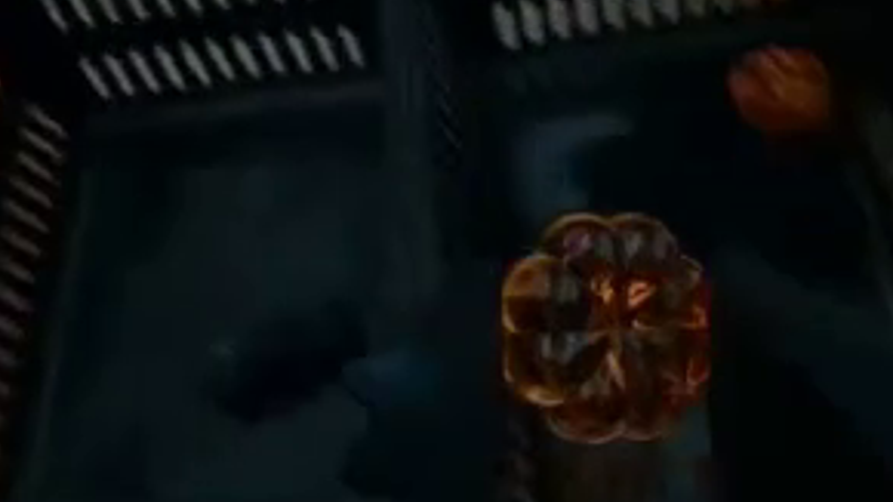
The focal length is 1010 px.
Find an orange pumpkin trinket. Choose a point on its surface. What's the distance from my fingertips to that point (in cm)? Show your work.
Where the fingertips would meet: pixel (594, 301), depth ≈ 10.9 cm
Orange pumpkin trinket: pixel (605, 318), depth ≈ 9.7 cm
Ahead = object depth - fingertip depth = 9.7 - 10.9 = -1.2 cm
Right of the fingertips ≈ 0.0 cm
Down from the fingertips ≈ 0.0 cm
Distance = √(ahead² + right² + down²) = √((-1.2)² + 0.0² + 0.0²) = 1.2 cm
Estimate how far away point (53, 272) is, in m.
0.246
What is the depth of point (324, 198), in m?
0.251
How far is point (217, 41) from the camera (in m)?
0.253
